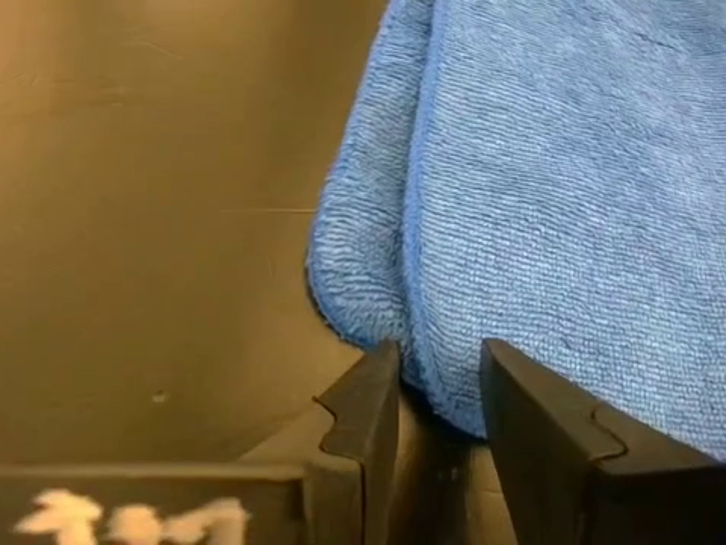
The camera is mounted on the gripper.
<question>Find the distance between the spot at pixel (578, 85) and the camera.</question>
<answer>15 cm.</answer>
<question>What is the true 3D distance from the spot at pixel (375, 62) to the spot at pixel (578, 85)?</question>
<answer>6 cm.</answer>
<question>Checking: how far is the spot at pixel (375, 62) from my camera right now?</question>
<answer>14 cm.</answer>
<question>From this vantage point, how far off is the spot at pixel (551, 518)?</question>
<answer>7 cm.</answer>
